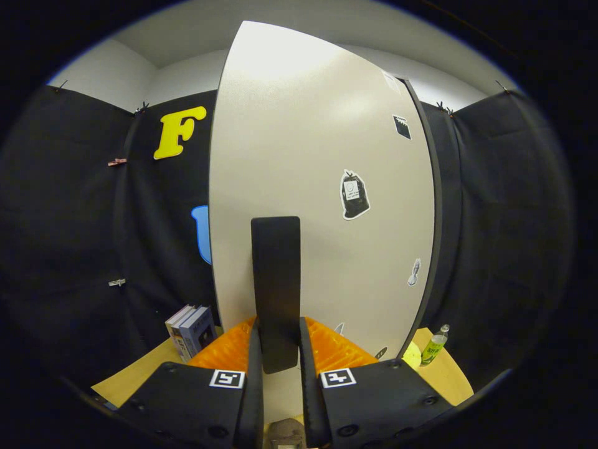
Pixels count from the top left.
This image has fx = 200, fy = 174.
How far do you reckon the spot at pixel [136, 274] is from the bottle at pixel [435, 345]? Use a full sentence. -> The straight-line distance between the spot at pixel [136, 274] and the bottle at pixel [435, 345] is 120.0 centimeters.
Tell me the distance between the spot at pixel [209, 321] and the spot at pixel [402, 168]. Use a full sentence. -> The 3D distance between the spot at pixel [209, 321] and the spot at pixel [402, 168] comes to 66.7 centimeters.
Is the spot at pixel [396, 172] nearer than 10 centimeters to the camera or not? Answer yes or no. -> No
